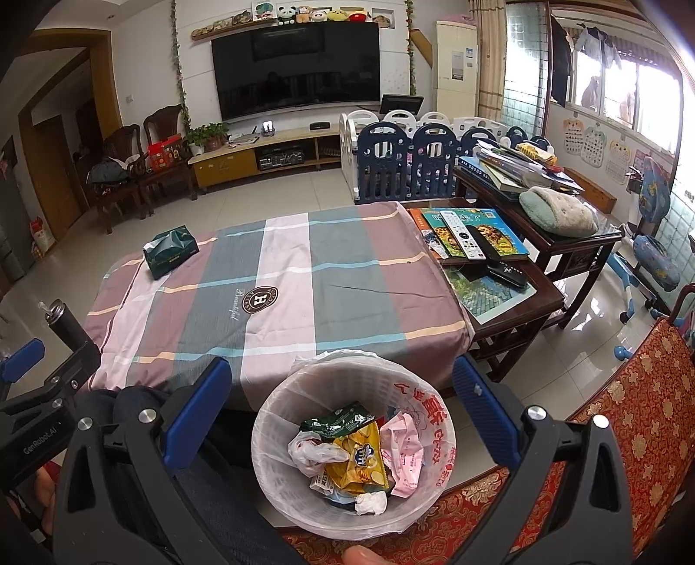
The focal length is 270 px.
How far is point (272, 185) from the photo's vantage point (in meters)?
2.278

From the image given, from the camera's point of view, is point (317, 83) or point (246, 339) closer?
point (246, 339)

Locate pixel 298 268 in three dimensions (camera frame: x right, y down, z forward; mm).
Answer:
(-106, -31, 609)

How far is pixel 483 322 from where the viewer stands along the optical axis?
0.469 meters

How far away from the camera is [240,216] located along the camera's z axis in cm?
189.3

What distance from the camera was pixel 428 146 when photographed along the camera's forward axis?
162.7cm

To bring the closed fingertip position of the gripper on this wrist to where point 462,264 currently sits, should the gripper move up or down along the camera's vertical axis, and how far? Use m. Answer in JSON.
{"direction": "up", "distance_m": 0.076}

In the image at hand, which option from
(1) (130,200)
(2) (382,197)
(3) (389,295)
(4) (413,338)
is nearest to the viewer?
(4) (413,338)

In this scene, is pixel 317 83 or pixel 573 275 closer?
pixel 573 275

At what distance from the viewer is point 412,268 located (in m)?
0.587

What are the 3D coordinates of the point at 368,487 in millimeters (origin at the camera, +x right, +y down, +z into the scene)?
(39, 338, 343)

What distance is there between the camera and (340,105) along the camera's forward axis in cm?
238.4

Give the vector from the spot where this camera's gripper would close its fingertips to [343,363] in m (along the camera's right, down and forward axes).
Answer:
(-0.002, 0.092, 0.281)

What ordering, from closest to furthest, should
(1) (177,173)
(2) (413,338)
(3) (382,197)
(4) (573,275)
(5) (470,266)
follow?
1. (2) (413,338)
2. (5) (470,266)
3. (4) (573,275)
4. (3) (382,197)
5. (1) (177,173)

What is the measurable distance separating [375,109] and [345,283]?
2709mm

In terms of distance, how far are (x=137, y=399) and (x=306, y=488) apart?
319 millimetres

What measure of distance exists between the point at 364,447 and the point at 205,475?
0.831ft

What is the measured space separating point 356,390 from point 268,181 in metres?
2.372

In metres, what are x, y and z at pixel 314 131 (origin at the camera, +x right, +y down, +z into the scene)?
(-0.289, -1.460, 2.295)

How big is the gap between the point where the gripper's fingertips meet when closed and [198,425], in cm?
7.7

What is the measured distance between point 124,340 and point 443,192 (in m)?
2.076

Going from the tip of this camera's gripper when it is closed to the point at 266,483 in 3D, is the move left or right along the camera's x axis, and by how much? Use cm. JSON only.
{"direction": "left", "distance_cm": 10.4}

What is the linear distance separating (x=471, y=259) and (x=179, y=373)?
2.103ft

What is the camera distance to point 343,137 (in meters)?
1.943

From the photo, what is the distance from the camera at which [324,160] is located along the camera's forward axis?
2405 millimetres

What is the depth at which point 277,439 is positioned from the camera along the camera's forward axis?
0.353m

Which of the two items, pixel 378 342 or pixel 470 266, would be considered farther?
pixel 470 266
